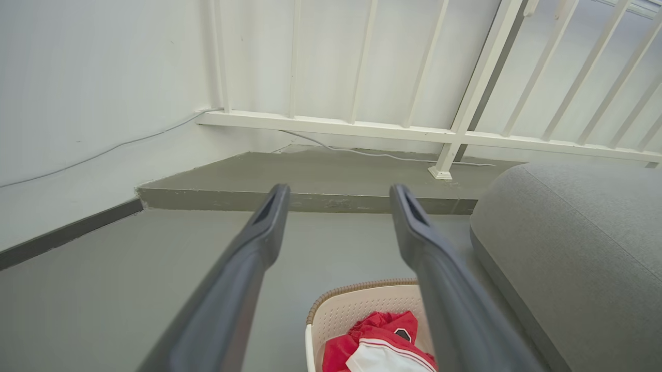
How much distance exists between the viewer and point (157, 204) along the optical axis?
0.730m

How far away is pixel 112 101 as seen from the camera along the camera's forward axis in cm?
55.5

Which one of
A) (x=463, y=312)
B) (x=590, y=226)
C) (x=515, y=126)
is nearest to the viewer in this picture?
(x=463, y=312)

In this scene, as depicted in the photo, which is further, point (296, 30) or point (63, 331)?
point (296, 30)

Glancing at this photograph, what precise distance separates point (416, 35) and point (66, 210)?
114.1 cm

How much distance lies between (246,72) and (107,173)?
0.469m

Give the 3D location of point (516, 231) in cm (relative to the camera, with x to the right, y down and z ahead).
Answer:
(40.8, 11.7, 54.4)

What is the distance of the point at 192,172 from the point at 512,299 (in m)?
0.925

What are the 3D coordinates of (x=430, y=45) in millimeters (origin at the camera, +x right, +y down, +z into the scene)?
(282, -375, 707)

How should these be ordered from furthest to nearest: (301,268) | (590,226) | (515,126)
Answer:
(515,126) > (301,268) > (590,226)

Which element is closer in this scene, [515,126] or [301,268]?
[301,268]

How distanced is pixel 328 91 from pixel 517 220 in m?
0.738

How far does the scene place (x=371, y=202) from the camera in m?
0.823

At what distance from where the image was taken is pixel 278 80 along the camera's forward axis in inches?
35.34

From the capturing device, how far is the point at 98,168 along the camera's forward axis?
0.593 metres

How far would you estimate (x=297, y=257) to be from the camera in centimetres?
66.0

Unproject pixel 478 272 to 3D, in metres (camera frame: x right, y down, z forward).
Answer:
(0.404, 0.257, 0.681)

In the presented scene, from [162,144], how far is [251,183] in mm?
261

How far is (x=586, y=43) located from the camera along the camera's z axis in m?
0.808

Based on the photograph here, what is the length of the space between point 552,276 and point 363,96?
2.592 feet

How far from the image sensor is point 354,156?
1030mm

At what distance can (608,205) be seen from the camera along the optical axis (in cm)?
44.0

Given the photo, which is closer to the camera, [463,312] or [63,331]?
[463,312]
